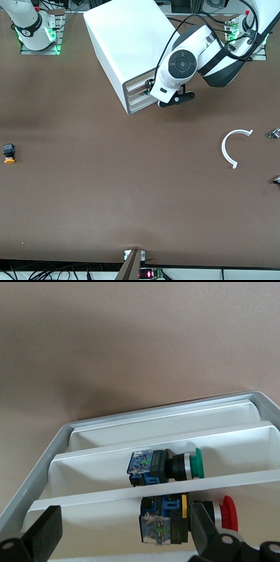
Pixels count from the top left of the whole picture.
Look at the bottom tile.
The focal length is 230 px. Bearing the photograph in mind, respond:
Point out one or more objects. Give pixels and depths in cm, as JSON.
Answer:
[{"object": "green-capped button", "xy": [169, 466], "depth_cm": 24.3}]

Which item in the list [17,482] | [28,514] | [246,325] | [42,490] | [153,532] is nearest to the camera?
[153,532]

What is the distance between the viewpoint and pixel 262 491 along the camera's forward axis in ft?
0.607

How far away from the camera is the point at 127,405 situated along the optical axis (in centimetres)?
33.1

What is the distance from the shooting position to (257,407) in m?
0.282

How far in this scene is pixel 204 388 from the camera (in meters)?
0.308

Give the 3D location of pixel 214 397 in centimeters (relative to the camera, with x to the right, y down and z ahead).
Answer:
(10.3, -3.4, 31.2)

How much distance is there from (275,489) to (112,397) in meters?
0.226

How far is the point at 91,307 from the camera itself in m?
0.266

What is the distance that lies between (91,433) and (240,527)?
0.217 m

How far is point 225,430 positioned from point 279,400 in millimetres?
128

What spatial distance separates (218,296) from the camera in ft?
0.822

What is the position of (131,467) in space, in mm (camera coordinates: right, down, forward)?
(-9, 50, 245)

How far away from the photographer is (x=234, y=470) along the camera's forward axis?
0.855ft

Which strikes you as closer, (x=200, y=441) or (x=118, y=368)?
(x=200, y=441)

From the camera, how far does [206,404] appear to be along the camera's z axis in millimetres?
309

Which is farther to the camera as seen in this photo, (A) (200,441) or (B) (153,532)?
(A) (200,441)

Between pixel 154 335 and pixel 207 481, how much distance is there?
0.600 ft
